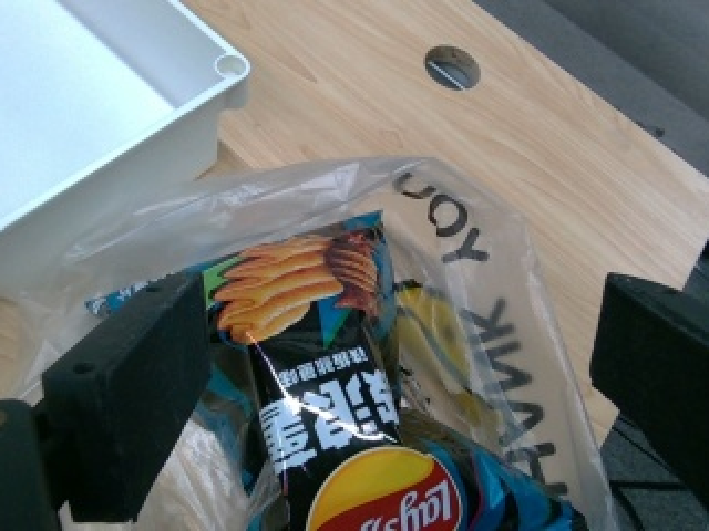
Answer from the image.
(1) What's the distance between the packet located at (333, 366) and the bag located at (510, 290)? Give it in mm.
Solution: around 127 millimeters
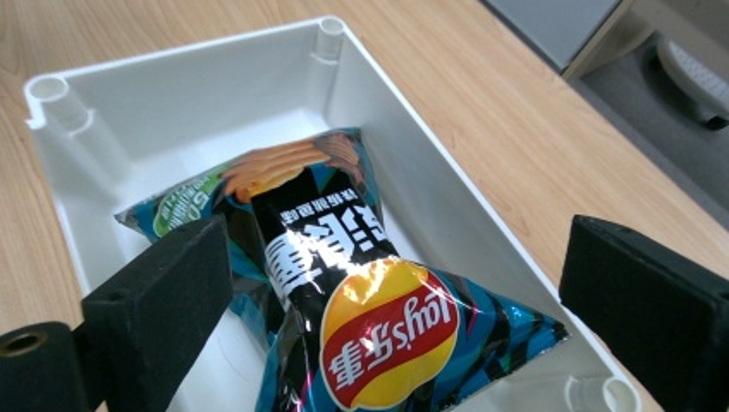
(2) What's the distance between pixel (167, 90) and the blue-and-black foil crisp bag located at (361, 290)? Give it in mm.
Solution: around 186 millimeters
